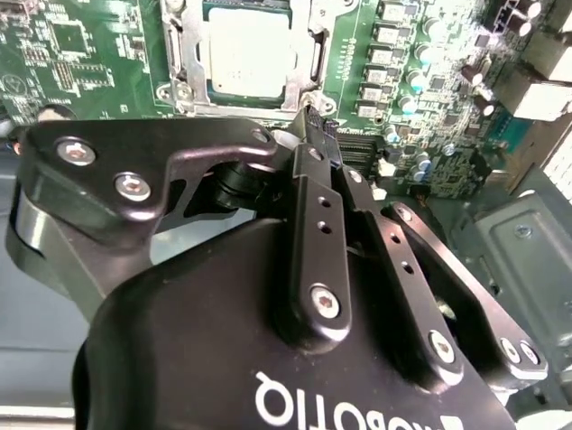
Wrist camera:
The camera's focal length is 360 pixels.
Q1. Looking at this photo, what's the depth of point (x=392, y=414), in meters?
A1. Maybe 0.067 meters.

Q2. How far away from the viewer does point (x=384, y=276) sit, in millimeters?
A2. It's about 93 millimeters away.

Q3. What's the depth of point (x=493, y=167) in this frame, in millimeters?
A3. 212 millimeters, roughly.

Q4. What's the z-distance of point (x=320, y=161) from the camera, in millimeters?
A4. 126 millimeters, roughly.

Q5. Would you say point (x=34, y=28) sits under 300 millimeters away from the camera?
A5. yes

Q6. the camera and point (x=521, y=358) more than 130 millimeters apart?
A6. no

